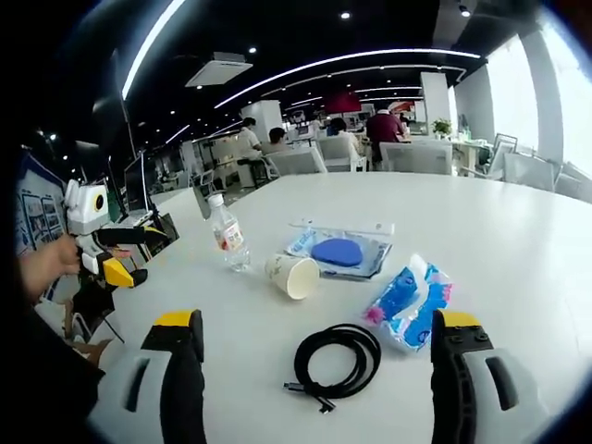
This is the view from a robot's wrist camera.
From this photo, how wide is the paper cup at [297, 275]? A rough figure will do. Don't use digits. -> nine centimetres
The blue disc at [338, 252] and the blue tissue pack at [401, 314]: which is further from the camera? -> the blue disc
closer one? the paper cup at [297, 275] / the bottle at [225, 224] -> the paper cup
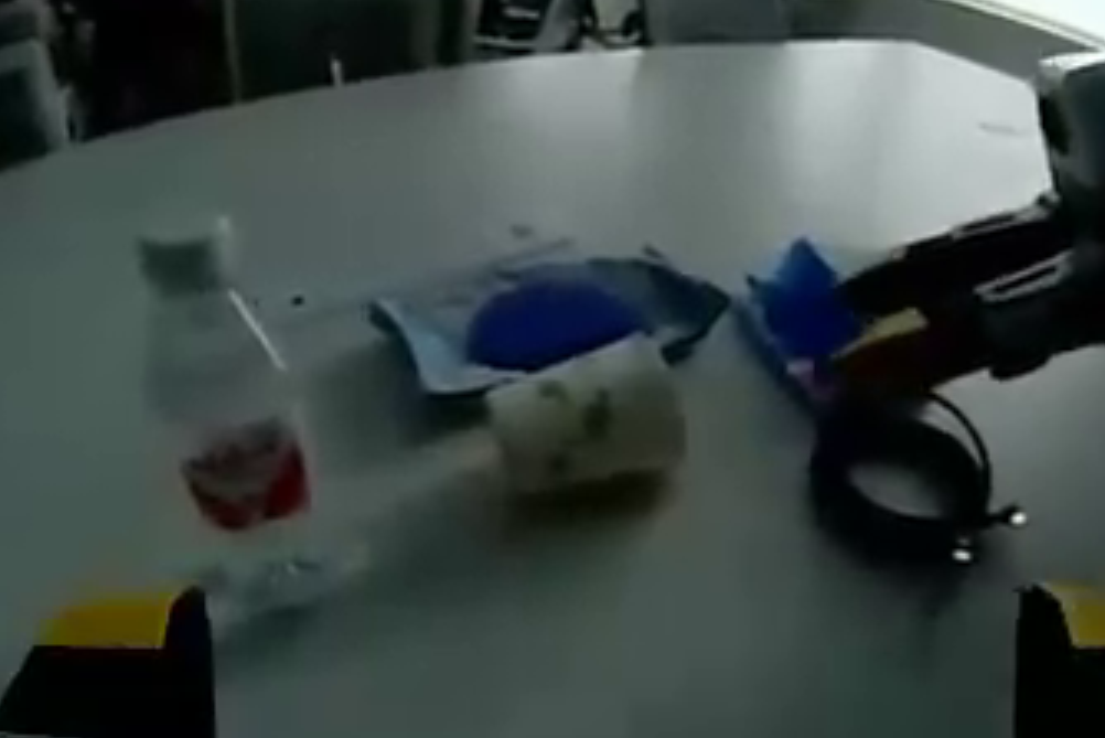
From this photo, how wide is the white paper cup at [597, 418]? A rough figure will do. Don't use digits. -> six centimetres
